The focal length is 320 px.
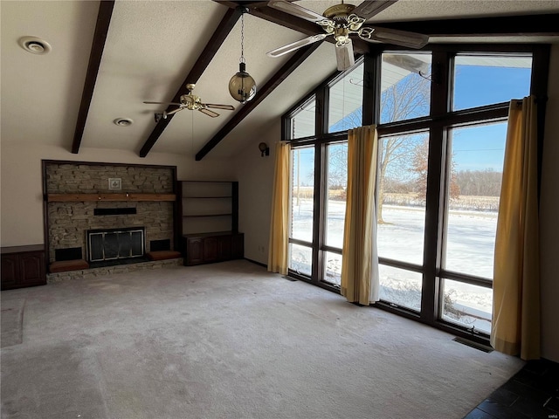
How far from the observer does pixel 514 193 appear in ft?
10.1

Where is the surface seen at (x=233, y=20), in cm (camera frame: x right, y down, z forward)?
(-48, -198, 336)

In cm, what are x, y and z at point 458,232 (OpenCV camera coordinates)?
(206, 27, 370)

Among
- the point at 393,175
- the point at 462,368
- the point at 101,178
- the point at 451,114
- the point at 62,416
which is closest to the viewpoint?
the point at 62,416

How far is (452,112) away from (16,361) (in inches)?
200

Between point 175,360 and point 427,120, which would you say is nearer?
point 175,360

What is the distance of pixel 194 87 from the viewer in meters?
4.29

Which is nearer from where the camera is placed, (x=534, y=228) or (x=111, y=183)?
(x=534, y=228)

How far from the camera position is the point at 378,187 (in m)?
4.45

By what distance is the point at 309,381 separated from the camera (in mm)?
2768

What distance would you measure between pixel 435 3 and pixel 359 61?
1.87m

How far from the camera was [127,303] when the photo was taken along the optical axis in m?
4.53

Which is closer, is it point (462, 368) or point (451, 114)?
point (462, 368)

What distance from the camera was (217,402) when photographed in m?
2.47

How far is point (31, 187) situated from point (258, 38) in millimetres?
4732

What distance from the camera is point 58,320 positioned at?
12.8 feet

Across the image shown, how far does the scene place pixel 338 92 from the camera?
16.8ft

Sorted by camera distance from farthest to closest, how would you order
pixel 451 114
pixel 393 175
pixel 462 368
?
pixel 393 175, pixel 451 114, pixel 462 368

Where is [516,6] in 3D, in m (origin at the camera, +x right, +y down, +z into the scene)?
(1.97, -1.68, 2.67)

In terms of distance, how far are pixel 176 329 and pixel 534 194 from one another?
392 centimetres

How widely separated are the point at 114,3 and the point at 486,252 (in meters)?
4.54

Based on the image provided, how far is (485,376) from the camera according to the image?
2.84m

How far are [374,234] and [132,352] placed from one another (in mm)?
3170
